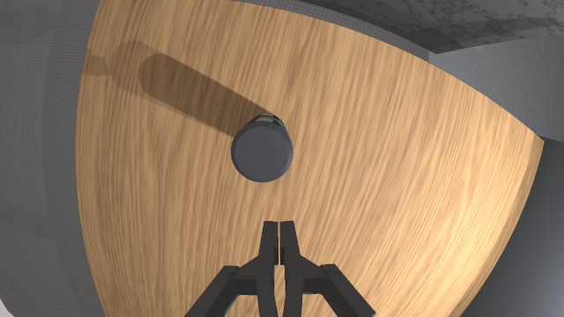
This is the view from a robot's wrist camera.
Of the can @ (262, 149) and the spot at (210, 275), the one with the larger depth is the spot at (210, 275).
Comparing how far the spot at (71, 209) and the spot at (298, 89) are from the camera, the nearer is the spot at (298, 89).
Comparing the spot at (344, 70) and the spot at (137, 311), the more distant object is the spot at (137, 311).
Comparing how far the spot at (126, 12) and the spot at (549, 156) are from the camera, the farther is the spot at (549, 156).
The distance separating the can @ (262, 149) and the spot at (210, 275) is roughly 31.1 centimeters.
